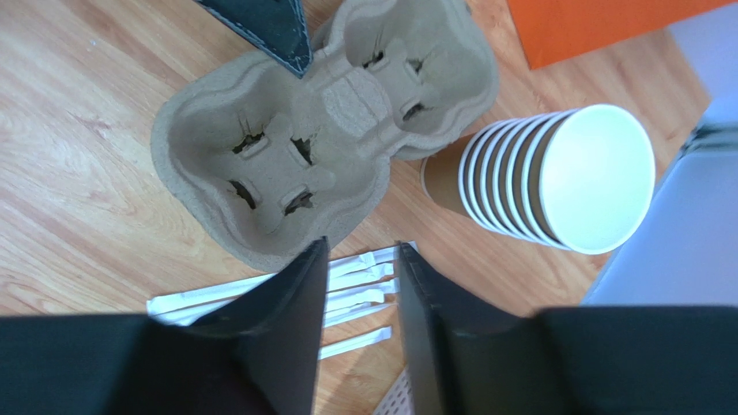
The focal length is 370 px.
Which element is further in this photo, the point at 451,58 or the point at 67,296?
the point at 67,296

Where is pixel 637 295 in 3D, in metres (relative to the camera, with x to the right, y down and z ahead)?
(0.344, 0.113, 0.463)

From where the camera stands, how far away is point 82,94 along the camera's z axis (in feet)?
0.895

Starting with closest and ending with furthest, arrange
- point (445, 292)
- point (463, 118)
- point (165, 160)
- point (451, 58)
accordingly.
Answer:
point (445, 292) → point (165, 160) → point (463, 118) → point (451, 58)

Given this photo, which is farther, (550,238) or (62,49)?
(62,49)

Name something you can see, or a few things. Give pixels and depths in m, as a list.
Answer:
- carrier (320, 129): 0.217 m

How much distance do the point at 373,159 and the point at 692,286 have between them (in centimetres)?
45.7

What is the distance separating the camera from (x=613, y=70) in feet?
1.437

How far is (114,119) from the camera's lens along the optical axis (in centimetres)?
28.1

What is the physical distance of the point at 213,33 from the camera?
0.974 ft

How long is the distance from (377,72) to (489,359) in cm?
24.0

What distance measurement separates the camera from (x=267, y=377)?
0.063 m

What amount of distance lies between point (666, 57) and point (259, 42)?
53.0cm

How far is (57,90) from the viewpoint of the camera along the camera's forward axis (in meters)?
0.268

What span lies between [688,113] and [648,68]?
95 mm

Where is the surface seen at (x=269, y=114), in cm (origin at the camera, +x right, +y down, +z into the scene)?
(-5.6, -5.4, 21.9)

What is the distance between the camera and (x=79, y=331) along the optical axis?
0.034 m

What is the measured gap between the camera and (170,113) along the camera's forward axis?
0.564 feet
